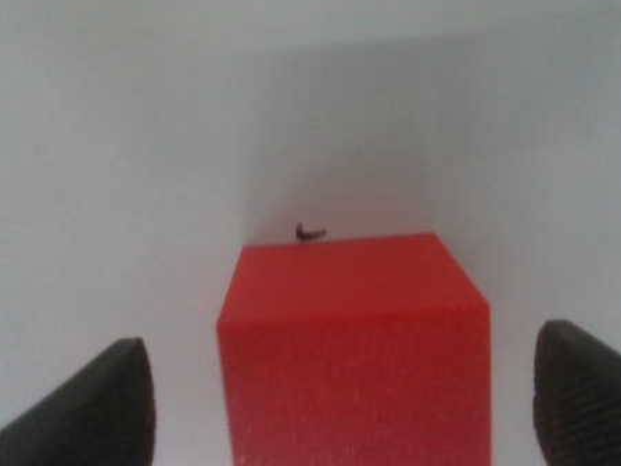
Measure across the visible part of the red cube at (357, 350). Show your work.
Real span ≈ 5.0 cm
Endpoints: (219, 350), (490, 350)
Span in the image = 490 − 219 = 271 px
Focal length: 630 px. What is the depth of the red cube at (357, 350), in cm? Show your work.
Depth = focal length × real span / span in the image = 630 × 5.0 / 271 = 11.6 cm
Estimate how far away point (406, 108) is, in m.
0.145
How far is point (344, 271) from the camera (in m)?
0.133
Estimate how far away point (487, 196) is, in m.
0.150
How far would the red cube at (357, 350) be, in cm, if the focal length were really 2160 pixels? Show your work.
Depth = focal length × real span / span in the image = 2160 × 5.0 / 271 = 39.9 cm
